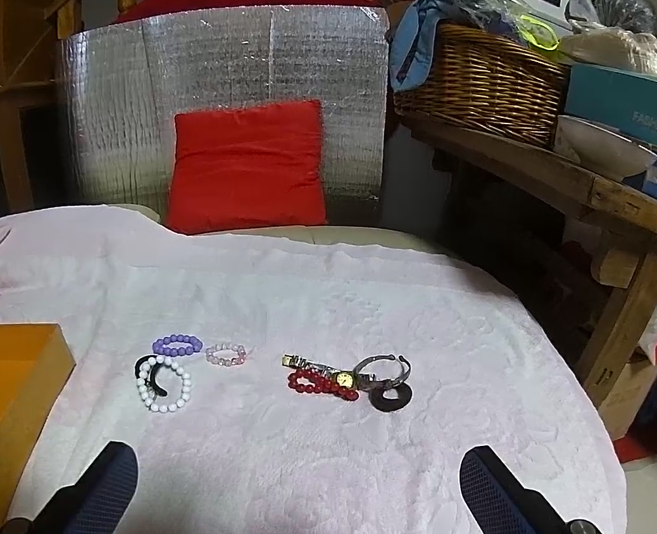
Is distance camera to the point at <387, 314> smaller than 49 inches? Yes or no? Answer: Yes.
the camera and the point at <92, 151> more than 60 inches apart? Yes or no? Answer: No.
Where along the depth axis is the point at <60, 73>, counting from the camera? (Unit: inches) Answer: The depth is 35.8 inches.
How far does the point at <407, 477> lie from the point of view of this shot? (Unit: inches) Answer: Maybe 11.9 inches.
which one closer to camera, the point at <381, 60> or the point at <486, 462>? Answer: It looks like the point at <486, 462> is nearer.
Range to the point at <553, 519>? (Unit: inches) Answer: Somewhere near 2.4 inches.
Using depth, how far is the point at <387, 314> from the point at <407, 477>? (Unit: inches) Answer: Around 10.3 inches, point to point.
